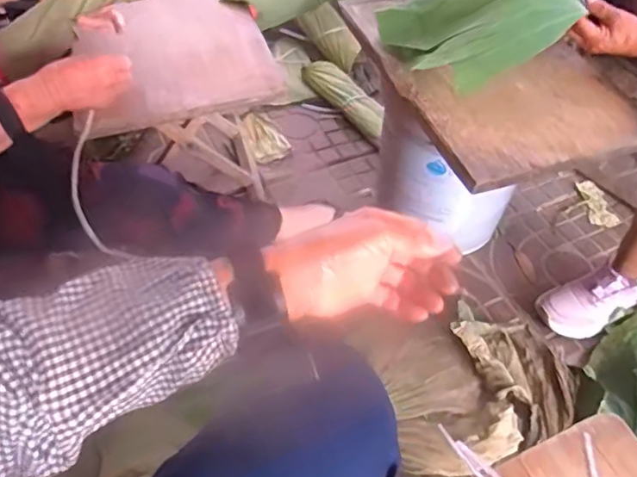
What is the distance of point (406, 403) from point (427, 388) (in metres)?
0.04

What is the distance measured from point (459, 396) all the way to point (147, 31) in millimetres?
806

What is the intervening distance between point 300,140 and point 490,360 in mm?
686

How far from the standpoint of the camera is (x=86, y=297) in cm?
35.0

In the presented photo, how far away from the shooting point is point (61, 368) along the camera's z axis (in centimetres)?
32.8

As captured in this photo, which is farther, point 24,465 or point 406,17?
point 406,17

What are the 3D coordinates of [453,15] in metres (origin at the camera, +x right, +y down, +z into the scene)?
(0.204, -0.337, 0.805)

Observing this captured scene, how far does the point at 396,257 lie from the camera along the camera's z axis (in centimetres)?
45.9

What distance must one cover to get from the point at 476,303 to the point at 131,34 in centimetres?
77.4

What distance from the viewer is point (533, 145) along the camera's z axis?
71.8cm

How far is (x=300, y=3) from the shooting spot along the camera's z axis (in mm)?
1048

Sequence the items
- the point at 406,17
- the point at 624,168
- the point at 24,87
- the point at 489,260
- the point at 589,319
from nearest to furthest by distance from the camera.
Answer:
the point at 24,87 → the point at 406,17 → the point at 589,319 → the point at 489,260 → the point at 624,168

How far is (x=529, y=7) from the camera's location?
74.8 cm

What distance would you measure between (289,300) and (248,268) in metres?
0.04

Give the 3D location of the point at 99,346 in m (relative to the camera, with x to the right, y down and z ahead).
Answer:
(-0.133, 0.066, 0.338)

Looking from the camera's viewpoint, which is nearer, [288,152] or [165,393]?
[165,393]

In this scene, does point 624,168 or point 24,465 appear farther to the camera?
point 624,168

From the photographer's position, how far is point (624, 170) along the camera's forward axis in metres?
1.24

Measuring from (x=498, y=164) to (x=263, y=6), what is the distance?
61.0cm

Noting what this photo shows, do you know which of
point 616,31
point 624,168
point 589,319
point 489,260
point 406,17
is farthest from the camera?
point 624,168

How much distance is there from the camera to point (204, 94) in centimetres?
86.1

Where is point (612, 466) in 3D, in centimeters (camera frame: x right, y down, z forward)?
(29.8, 23.0, 56.5)

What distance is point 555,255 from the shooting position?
1117 mm
